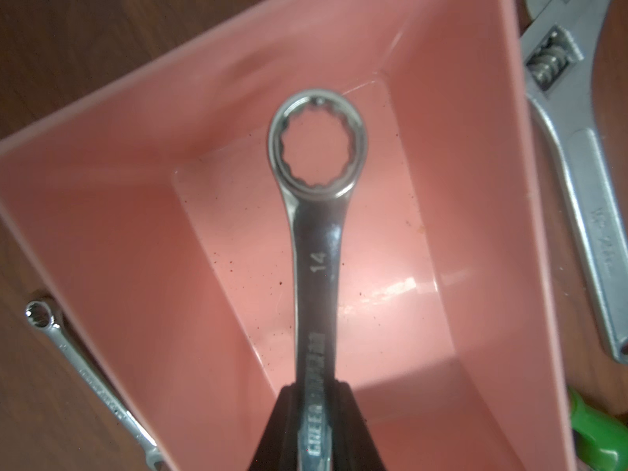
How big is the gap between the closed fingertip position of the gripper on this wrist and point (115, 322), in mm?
83

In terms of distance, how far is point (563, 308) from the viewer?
17.2 cm

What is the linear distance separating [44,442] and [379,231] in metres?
0.340

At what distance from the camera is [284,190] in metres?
0.078

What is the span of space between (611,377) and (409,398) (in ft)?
0.468

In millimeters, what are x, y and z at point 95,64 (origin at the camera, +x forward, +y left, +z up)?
(155, 125, 93)

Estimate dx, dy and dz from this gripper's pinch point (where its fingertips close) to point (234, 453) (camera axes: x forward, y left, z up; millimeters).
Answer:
(50, 45, -61)

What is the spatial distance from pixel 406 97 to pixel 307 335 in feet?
0.392

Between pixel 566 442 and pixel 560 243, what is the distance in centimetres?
10.6

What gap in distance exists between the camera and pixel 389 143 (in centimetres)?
15.3

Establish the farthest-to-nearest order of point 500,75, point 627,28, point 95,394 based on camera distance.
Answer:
point 95,394 > point 627,28 > point 500,75

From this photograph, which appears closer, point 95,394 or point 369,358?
point 369,358

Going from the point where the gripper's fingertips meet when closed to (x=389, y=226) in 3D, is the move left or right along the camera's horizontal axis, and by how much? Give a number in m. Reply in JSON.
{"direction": "right", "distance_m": 0.046}

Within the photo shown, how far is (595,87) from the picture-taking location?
0.458 ft

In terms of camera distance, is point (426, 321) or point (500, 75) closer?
point (500, 75)

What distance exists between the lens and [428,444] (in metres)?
0.178

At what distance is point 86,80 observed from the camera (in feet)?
0.516

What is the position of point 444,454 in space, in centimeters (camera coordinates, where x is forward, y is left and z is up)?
(16.8, -8.6, -13.4)

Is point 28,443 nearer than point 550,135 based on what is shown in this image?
No

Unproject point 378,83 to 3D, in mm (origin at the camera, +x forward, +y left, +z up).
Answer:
(145, -36, 78)

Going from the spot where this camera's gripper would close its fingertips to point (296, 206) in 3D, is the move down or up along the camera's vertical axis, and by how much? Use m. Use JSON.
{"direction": "up", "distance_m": 0.059}

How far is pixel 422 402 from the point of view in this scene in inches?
7.67

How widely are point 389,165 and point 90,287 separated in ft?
0.498

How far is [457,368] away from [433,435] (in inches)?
1.80

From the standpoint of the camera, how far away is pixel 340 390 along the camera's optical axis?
0.083 metres

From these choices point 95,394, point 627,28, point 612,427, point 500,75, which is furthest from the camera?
point 95,394

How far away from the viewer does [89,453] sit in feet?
0.776
